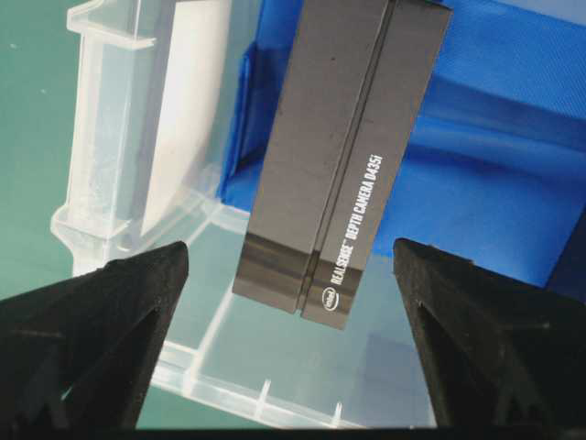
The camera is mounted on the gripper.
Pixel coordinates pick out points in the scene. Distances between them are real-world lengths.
Question: Measure how far the spot at x=396, y=394 and the spot at x=234, y=290 are from each other. Answer in a sentence.
Answer: From the spot at x=396, y=394 to the spot at x=234, y=290 it is 3.4 inches.

Question: The spot at x=478, y=313 is how far from the camera? Answer in a sentence.
Answer: In camera coordinates, the spot at x=478, y=313 has a depth of 4.1 inches.

Question: Estimate depth: the black box at pixel x=343, y=155. Answer in a sentence.
Answer: The black box at pixel x=343, y=155 appears at a camera distance of 9.4 inches.

Question: Camera-to-spot at x=234, y=290 range? Answer in a sentence.
Answer: The spot at x=234, y=290 has a depth from the camera of 10.7 inches.

Question: In terms of distance to the camera, which is greater: the spot at x=309, y=79 or the spot at x=92, y=412? Answer in a sentence.
Answer: Between the spot at x=309, y=79 and the spot at x=92, y=412, the object deeper in the scene is the spot at x=309, y=79.

